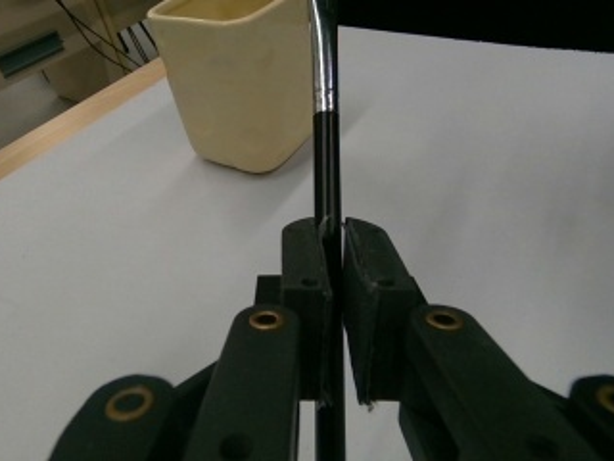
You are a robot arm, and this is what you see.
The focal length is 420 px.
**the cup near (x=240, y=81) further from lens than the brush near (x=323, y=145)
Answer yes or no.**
yes

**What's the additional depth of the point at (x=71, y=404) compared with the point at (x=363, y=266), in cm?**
Roughly 11.1 centimetres farther from the camera.

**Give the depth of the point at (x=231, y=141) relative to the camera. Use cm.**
28.3 centimetres, roughly.

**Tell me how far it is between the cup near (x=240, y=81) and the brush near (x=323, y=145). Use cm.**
17.1 centimetres

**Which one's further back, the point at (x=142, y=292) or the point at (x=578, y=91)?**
The point at (x=578, y=91), by depth.

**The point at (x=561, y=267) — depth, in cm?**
About 22.4 centimetres from the camera.

